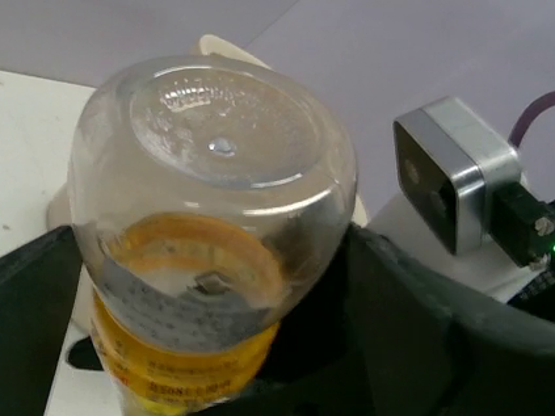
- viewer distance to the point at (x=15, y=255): 11.2 centimeters
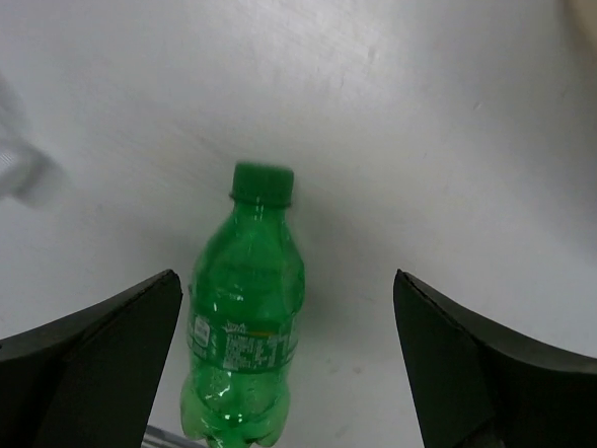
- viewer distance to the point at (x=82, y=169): 22.3 centimeters
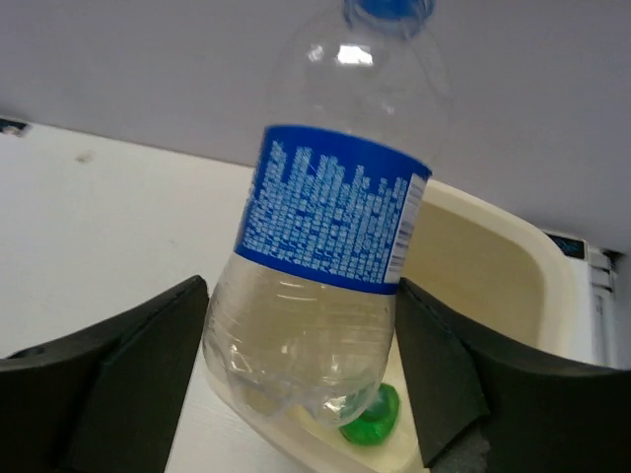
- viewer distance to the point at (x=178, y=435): 45.2 centimeters
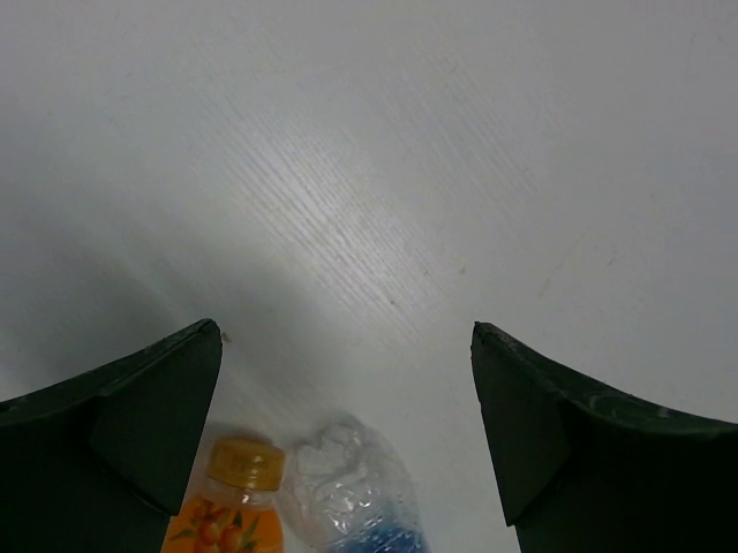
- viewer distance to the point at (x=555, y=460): 8.3 centimeters
